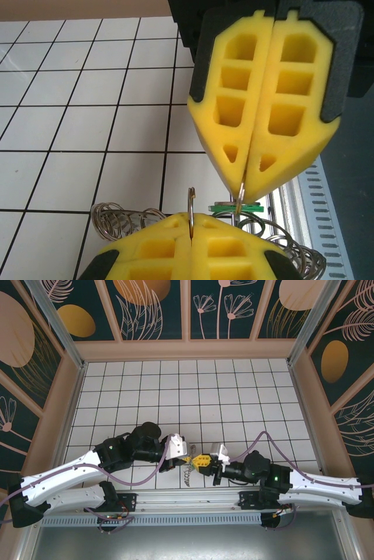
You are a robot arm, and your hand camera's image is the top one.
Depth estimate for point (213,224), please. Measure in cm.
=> Approx. 8.1 cm
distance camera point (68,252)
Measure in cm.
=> Approx. 30.2 cm
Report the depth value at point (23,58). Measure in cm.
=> Approx. 52.4 cm
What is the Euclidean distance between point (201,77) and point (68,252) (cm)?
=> Approx. 31.9 cm
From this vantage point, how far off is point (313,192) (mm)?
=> Approx. 323 mm
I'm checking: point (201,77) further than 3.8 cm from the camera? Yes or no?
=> Yes
